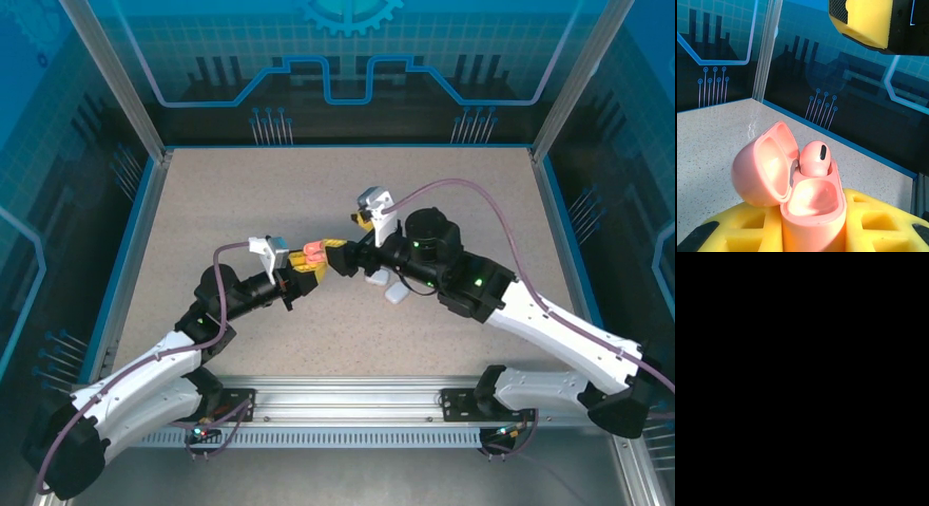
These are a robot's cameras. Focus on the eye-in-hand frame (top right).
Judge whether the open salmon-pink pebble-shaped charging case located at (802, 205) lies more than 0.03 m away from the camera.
Yes
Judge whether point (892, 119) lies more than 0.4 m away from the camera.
Yes
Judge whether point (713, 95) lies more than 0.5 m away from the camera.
Yes
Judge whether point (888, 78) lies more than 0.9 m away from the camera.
No
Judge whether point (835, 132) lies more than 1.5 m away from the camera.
No
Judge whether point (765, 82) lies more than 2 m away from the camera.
No
